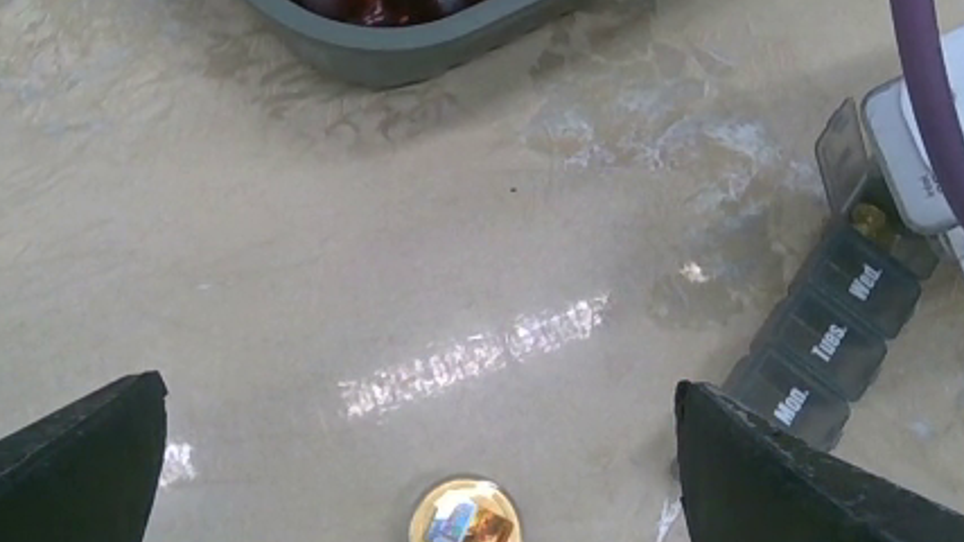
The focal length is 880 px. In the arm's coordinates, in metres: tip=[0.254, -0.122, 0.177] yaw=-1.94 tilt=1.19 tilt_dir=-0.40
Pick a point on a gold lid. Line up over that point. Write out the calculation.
Gold lid: at (463, 522)
Spot straight below the gripper: (394, 487)
Gap right in the image ≈ 0.023 m
Gap up in the image ≈ -0.012 m
Image right, in the arm's axes = (cos(yaw), sin(yaw)) = (cos(-1.94), sin(-1.94)) = (-0.361, -0.933)
Image up, in the arm's axes = (-sin(yaw), cos(yaw)) = (0.933, -0.361)
Move = gap right × image right + gap up × image up = 0.023 × (-0.361, -0.933) + (-0.012) × (0.933, -0.361) = (-0.019, -0.017) m
Target = tip + move = (0.254, -0.122) + (-0.019, -0.017) = (0.235, -0.139) m
Distance to move = √((-0.019)² + (-0.017)²) = 0.025 m
Lined up before moving (within 0.02 m)? 0.025 ≥ 0.02, so no
